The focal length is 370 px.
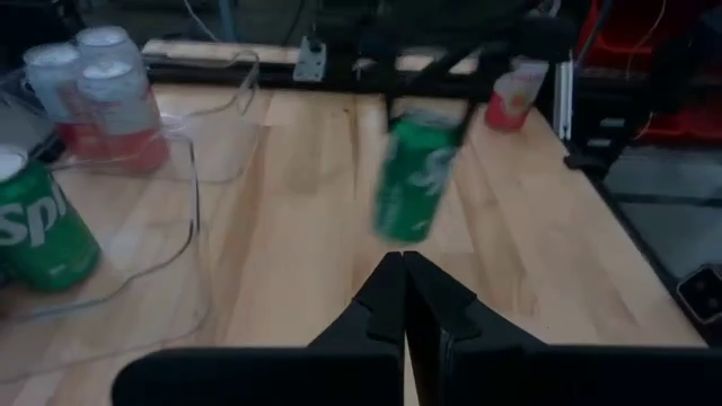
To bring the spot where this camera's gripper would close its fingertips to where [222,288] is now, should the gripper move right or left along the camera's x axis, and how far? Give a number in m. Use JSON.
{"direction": "left", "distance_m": 0.147}

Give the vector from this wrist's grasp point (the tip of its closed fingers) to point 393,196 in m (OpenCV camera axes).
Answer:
(0.017, -0.028, 0.228)

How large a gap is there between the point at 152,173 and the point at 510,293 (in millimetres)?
448

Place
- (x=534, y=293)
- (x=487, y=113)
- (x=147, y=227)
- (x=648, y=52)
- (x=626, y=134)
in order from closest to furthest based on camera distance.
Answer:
1. (x=534, y=293)
2. (x=147, y=227)
3. (x=487, y=113)
4. (x=626, y=134)
5. (x=648, y=52)

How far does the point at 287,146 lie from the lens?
0.53m

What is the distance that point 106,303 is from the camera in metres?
0.33

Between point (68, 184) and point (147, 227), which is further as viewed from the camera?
point (68, 184)

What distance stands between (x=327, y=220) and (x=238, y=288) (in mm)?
125

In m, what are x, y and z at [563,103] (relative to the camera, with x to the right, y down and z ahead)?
(0.334, -0.173, 0.606)

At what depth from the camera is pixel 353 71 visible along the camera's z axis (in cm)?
65.9

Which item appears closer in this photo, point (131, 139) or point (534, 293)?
point (534, 293)

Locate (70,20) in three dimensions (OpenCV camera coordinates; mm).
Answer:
(-1574, -998, 1943)

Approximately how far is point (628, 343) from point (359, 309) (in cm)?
38.3

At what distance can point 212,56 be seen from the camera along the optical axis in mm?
692

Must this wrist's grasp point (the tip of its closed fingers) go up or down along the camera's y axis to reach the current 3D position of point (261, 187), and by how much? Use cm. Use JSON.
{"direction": "up", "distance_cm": 4.3}

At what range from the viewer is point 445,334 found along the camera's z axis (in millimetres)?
62

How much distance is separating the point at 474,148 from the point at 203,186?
0.39m

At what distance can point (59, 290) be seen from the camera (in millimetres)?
333

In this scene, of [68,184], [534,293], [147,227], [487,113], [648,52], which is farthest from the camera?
[648,52]

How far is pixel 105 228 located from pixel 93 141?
0.12 metres

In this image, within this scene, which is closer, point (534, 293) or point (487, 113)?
point (534, 293)

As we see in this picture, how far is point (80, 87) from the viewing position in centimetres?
39.1

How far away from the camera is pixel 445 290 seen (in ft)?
0.26

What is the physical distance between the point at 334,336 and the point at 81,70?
48.7 centimetres

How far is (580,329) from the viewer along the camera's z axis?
34.6 cm

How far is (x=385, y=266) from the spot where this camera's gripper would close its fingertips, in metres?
0.02

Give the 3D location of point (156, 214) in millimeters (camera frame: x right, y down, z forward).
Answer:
(-237, 9, 414)
